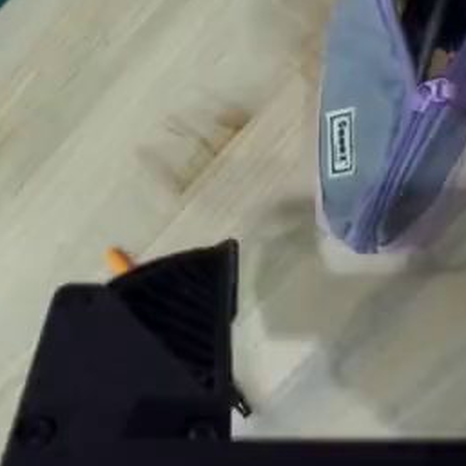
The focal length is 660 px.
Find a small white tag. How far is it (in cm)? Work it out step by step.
Pixel: (341, 118)
Endpoints: (340, 109), (340, 176)
Size in pixels = 176 - 109 = 67 px
Real size ≈ 3.9 cm
Distance = focal length · real size / size in pixels = 660 · 3.9 / 67 = 38.4 cm
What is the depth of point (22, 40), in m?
0.489
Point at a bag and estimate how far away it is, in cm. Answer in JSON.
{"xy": [398, 115], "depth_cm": 34.6}
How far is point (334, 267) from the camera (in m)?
0.435
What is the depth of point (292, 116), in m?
0.446
